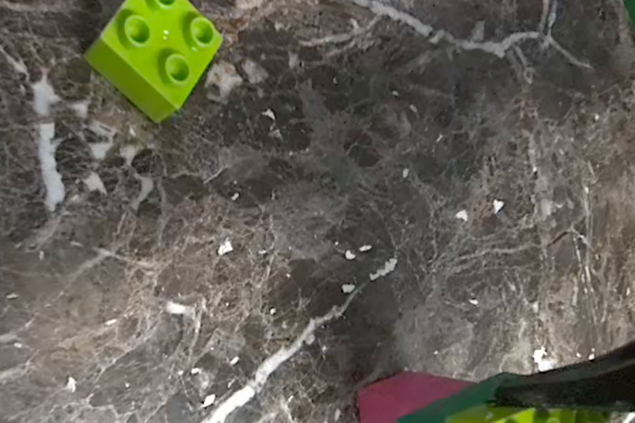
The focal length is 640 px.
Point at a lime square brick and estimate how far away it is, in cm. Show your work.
Pixel: (159, 43)
Edge pixels: (120, 90), (191, 5)
Span in the image = √((191 - 120)² + (90 - 5)²) = 111 px
Physical span ≈ 3.6 cm
Distance from the camera = focal length × physical span / span in the image = 640 × 3.6 / 111 = 20.8 cm
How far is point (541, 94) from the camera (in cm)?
35.3
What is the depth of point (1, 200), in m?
0.194
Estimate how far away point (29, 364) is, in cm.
19.6
